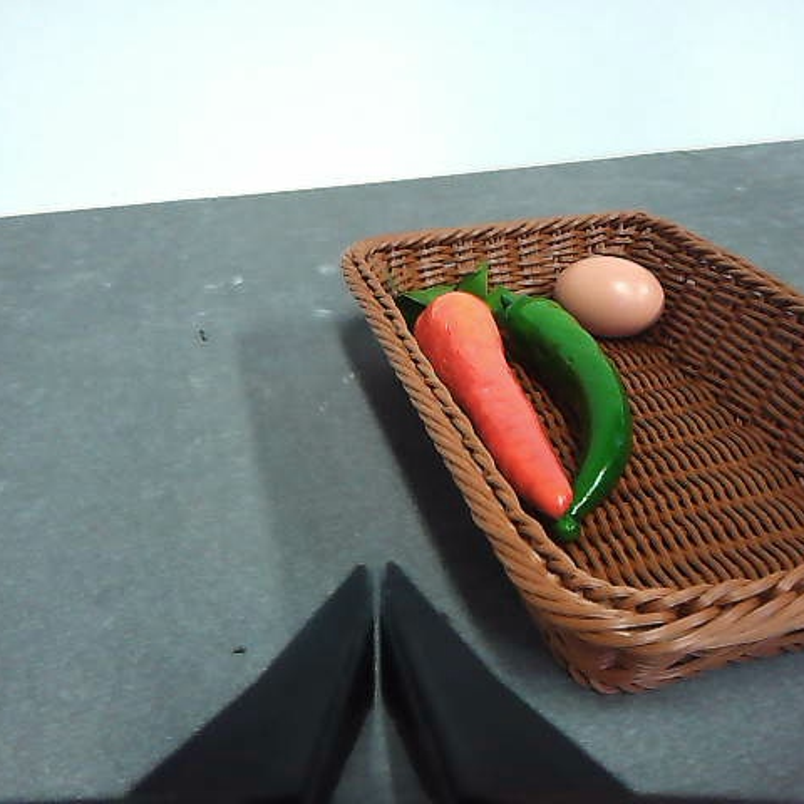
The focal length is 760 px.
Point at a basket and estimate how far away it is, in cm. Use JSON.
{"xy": [742, 540], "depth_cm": 29.1}
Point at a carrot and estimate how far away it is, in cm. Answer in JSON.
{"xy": [456, 330], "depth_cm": 35.3}
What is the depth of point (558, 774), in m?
0.068
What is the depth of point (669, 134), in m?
0.813
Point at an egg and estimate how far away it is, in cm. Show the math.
Pixel: (612, 293)
Edges: (578, 261), (646, 329)
Span in pixels = sqrt((646 - 578)^2 + (329 - 261)^2) = 96 px
Actual span: about 5.3 cm
Depth = focal length * actual span / span in pixels = 760 * 5.3 / 96 = 42.0 cm
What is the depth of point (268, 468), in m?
0.357
